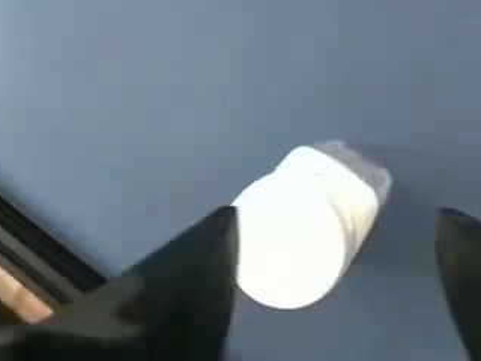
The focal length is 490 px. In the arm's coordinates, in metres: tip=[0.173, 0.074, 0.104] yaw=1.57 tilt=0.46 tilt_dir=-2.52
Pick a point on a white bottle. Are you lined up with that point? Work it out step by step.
White bottle: pixel (308, 208)
Where the gripper would land: (368, 205)
Offset right in the image: about -0.013 m
Offset up in the image: about 0.002 m
Image right, in the arm's axes = (cos(yaw), sin(yaw)) = (cos(1.57), sin(1.57)) = (0.001, 1.000)
Image up, in the arm's axes = (-sin(yaw), cos(yaw)) = (-1.000, 0.001)
Move = offset right * image right + offset up * image up = -0.013 * (0.001, 1.000) + 0.002 * (-1.000, 0.001) = (-0.002, -0.013) m
Target = tip + move = (0.173, 0.074) + (-0.002, -0.013) = (0.171, 0.061) m
Length of the move = sqrt((-0.002)^2 + (-0.013)^2) = 0.013 m
Lined up (within 0.02 m)? 0.013 < 0.02, so yes
